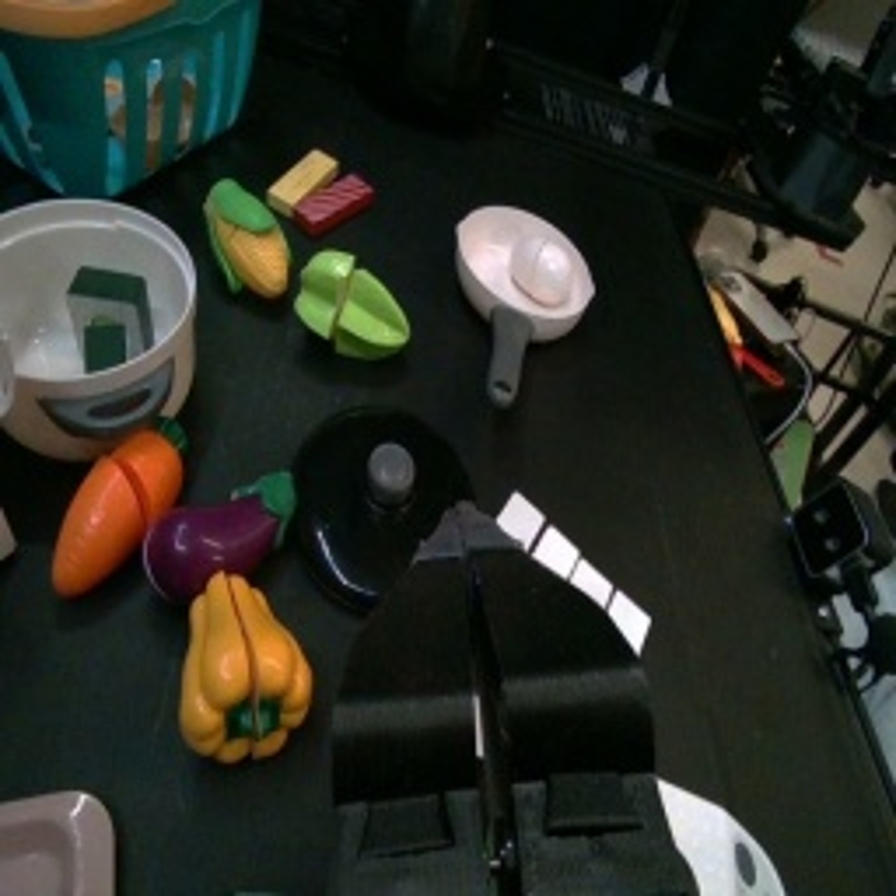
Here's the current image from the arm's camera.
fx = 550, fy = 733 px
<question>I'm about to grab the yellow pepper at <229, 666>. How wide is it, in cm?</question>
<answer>5.2 centimetres</answer>
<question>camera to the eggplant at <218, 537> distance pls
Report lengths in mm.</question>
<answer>253 millimetres</answer>
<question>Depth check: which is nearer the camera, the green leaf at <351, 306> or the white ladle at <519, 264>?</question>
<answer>the green leaf</answer>
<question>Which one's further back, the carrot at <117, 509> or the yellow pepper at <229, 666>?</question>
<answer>the carrot</answer>
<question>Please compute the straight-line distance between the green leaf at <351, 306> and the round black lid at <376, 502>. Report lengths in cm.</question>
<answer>11.7 centimetres</answer>
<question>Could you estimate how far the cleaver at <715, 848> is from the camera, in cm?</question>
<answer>23.1 centimetres</answer>
